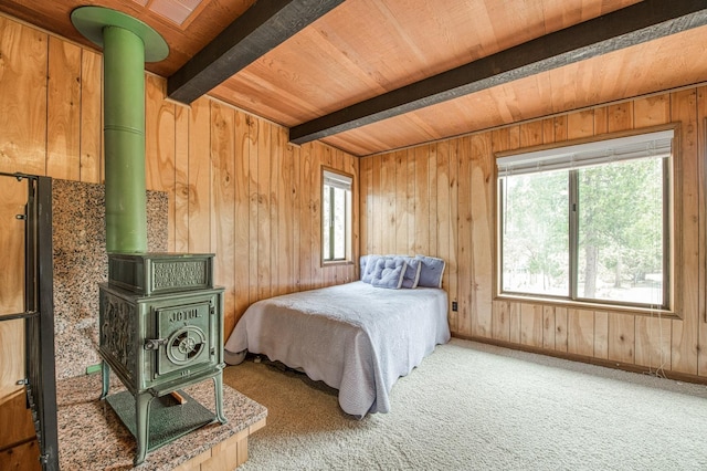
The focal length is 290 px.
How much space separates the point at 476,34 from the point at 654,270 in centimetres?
254

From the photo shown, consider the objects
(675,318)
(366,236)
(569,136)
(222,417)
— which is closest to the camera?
(222,417)

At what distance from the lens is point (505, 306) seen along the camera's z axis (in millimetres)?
3129

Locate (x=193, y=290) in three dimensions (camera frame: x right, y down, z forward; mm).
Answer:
(-737, 252, 1336)

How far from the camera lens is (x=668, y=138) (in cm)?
240

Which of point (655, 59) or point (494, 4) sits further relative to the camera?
point (655, 59)

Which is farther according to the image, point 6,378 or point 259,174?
point 259,174

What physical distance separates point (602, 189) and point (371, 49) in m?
2.52

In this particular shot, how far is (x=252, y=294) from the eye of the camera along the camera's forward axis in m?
2.87

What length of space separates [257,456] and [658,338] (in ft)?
10.6

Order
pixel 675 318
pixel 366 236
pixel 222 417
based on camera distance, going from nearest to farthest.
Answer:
pixel 222 417 → pixel 675 318 → pixel 366 236

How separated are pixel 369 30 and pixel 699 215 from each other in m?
2.93

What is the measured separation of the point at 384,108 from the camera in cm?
248

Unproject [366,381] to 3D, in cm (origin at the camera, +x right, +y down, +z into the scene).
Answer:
(8, 96, 190)

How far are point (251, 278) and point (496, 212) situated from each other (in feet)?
8.84

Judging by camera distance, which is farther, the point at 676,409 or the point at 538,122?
the point at 538,122

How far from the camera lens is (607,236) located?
8.94 feet

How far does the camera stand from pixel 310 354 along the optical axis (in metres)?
2.19

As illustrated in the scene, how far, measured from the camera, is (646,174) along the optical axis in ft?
8.43

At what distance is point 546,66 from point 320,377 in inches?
101

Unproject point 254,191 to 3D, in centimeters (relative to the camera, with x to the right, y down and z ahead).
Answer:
(-99, -44, 289)

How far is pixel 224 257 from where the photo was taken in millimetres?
2639

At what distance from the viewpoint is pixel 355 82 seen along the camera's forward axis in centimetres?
232
